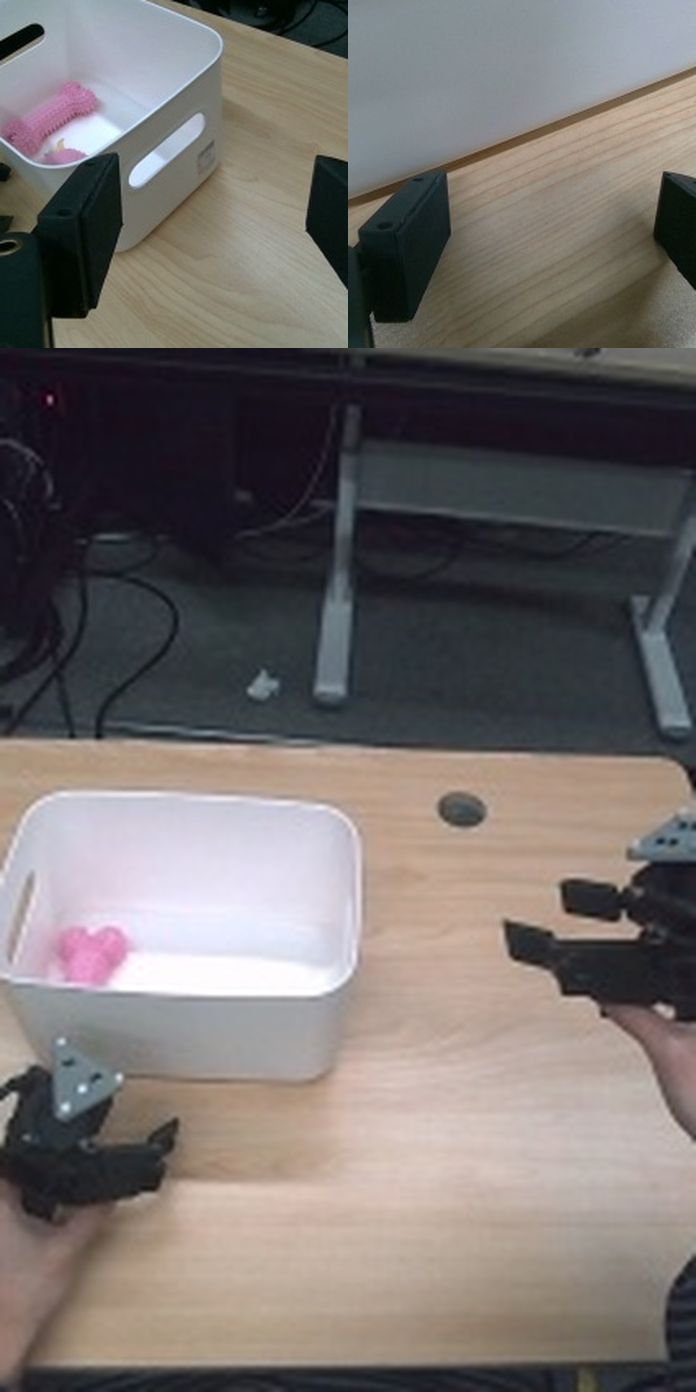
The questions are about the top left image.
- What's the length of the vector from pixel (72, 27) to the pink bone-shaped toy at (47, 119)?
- 11.7 centimetres
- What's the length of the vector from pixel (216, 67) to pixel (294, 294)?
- 19.8 centimetres
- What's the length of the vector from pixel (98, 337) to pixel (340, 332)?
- 19.6 centimetres
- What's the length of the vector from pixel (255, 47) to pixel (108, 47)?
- 21.5 centimetres
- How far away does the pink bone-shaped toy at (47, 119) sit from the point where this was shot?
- 43.1 centimetres
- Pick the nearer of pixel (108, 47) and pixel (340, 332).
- pixel (340, 332)
